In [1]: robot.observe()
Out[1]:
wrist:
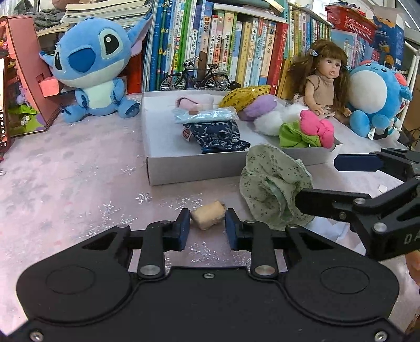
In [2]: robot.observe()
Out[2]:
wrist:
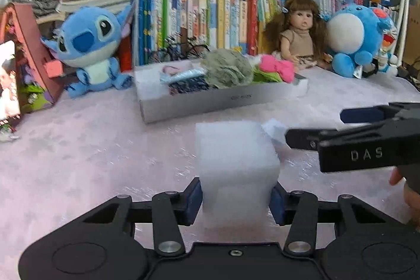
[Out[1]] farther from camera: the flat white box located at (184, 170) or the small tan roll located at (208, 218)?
flat white box
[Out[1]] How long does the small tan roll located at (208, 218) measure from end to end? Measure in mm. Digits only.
30
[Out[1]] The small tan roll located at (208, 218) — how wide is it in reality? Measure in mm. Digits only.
19
